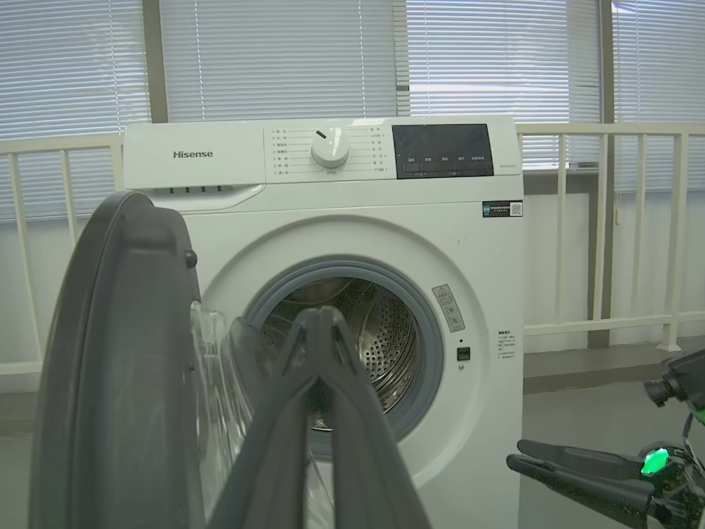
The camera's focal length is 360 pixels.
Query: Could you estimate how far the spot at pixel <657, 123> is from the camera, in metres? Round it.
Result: 1.23
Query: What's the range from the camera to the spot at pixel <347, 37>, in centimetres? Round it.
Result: 119
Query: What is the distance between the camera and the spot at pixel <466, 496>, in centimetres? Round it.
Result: 60
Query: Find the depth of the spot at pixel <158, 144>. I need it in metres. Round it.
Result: 0.48
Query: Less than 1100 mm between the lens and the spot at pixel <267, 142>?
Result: yes
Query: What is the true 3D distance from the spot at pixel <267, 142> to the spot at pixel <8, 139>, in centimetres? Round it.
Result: 118
